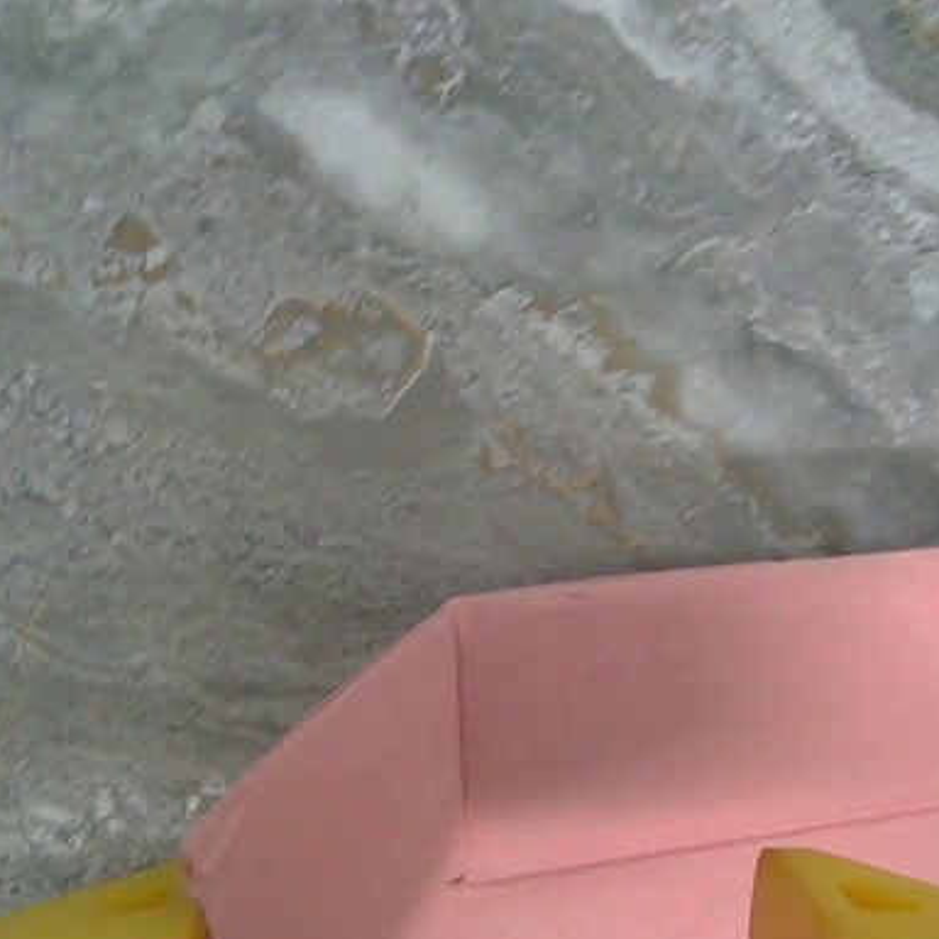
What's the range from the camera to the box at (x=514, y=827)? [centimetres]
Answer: 12.9 cm
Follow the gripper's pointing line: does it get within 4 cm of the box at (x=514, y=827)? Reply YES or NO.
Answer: YES
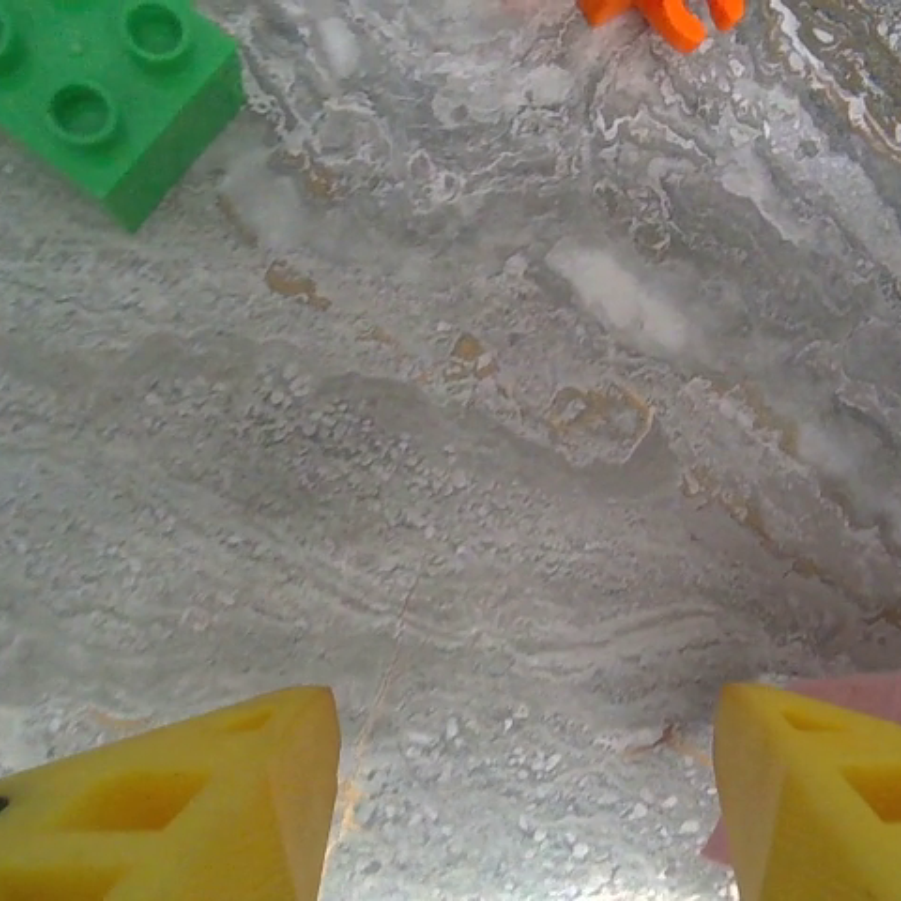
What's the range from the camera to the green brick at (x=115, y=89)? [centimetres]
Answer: 10.7 cm
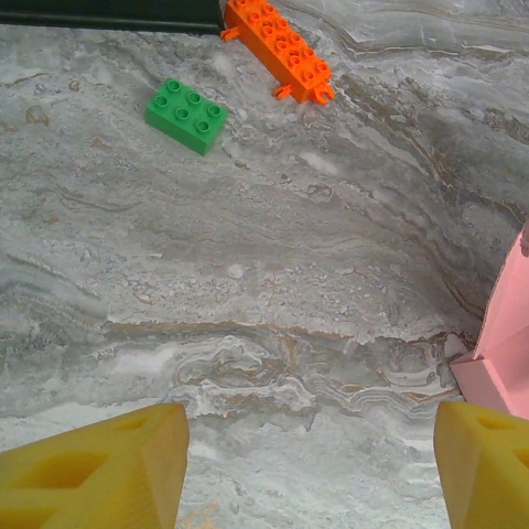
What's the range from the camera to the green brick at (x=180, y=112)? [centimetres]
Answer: 30.0 cm
